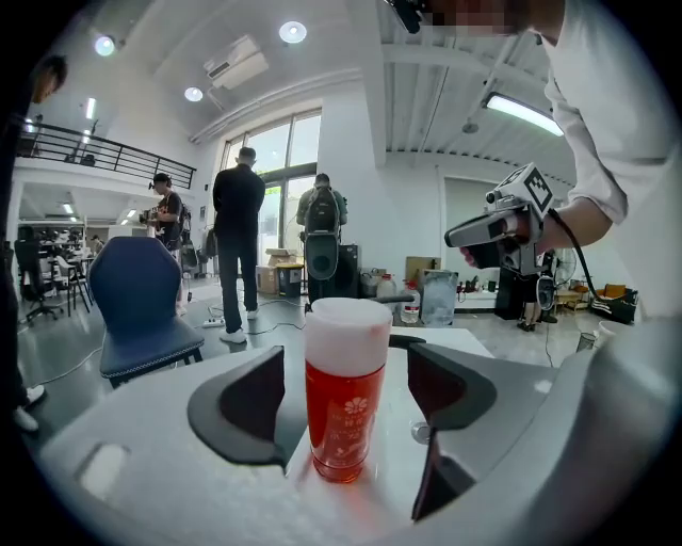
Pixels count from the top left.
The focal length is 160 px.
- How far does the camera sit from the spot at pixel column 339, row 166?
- 283.6 cm.
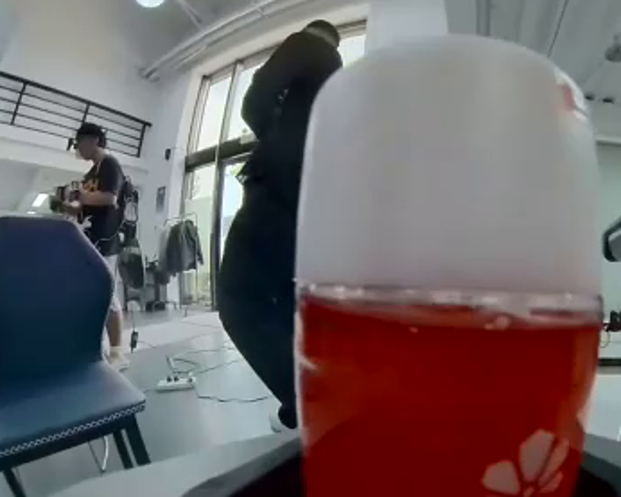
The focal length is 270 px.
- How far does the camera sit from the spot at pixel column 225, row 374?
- 174.2 cm.
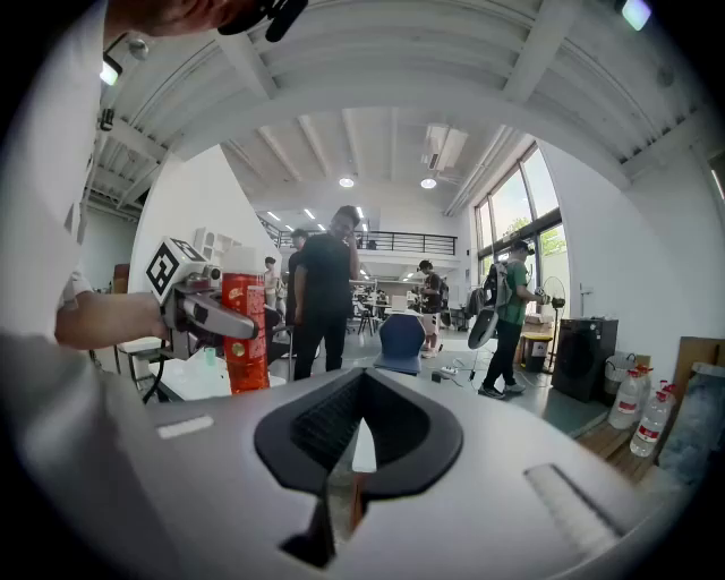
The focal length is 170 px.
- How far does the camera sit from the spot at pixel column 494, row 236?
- 414.3 cm.
